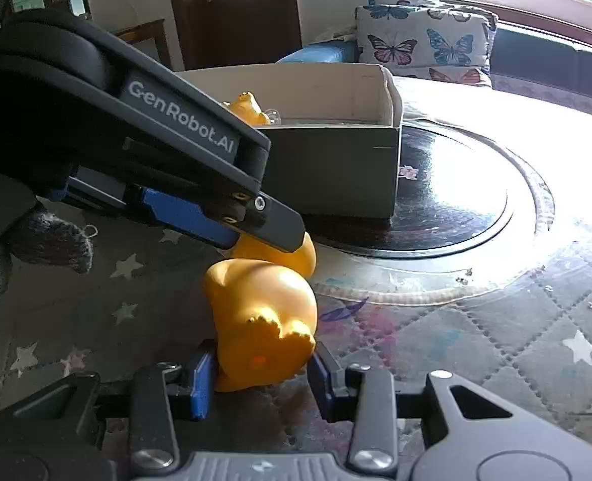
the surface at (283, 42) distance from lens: 2105mm
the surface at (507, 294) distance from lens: 195mm
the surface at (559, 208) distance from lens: 259mm
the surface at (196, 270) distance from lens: 232mm
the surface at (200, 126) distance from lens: 90mm
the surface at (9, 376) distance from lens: 166mm
